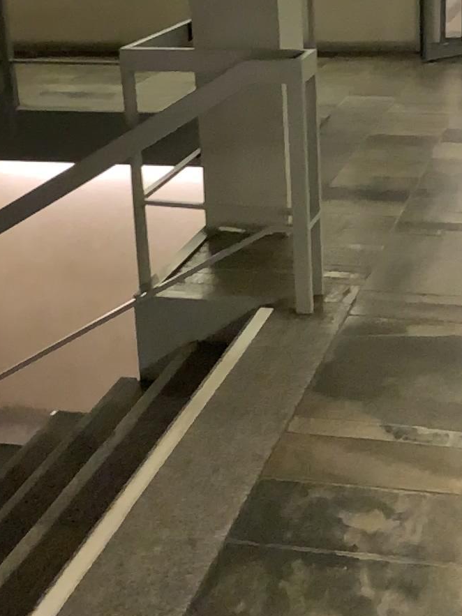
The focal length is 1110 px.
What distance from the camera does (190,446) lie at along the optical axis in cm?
309

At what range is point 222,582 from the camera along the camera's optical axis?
8.28 ft

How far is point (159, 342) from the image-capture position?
4107 millimetres

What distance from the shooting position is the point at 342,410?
323cm

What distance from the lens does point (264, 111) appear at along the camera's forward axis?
444 centimetres

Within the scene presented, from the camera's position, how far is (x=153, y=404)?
12.1ft

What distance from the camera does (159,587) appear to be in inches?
99.5

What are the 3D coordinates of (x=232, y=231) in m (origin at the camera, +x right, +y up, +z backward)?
(0.01, 0.30, -4.38)

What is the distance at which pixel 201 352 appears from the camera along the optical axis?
13.2ft

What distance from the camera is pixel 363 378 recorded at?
340 centimetres
